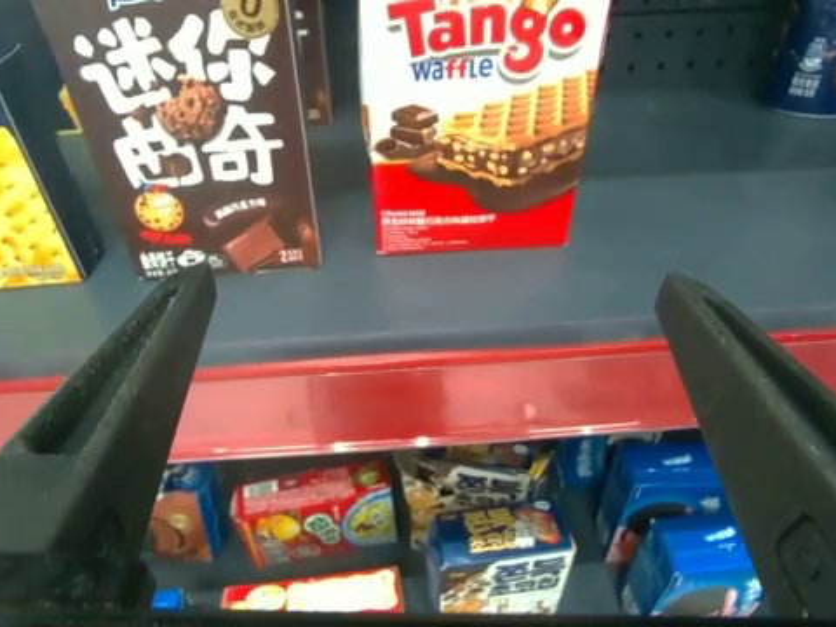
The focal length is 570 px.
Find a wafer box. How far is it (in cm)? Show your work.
Pixel: (486, 114)
Endpoints: (364, 128), (589, 128)
Size in pixels = 589 - 364 = 225 px
True size ≈ 10.0 cm
Depth = focal length * true size / size in pixels = 570 * 10.0 / 225 = 25.3 cm
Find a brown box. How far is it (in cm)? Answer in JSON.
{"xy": [188, 131], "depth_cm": 23.4}
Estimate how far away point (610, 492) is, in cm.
56.8
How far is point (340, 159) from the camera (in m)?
0.380
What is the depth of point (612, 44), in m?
0.449
